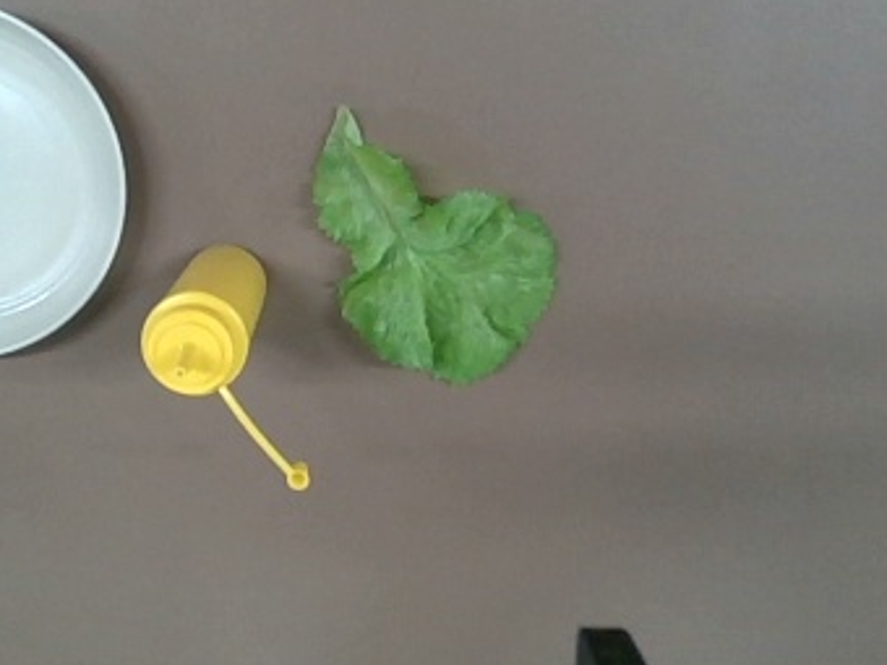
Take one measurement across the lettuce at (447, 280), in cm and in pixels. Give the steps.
Actual size ≈ 14.1 cm
Edges: (316, 207), (531, 326)
Apparent size = √((531 - 316)² + (326 - 207)²) = 246 px
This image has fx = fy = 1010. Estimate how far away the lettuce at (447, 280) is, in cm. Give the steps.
Depth = focal length · actual size / apparent size = 1010 · 14.1 / 246 = 57.9 cm
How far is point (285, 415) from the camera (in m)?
0.60
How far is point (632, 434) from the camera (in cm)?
60.8
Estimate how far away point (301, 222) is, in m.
0.58
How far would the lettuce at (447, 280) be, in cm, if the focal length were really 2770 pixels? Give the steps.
Depth = focal length · actual size / apparent size = 2770 · 14.1 / 246 = 158.8 cm
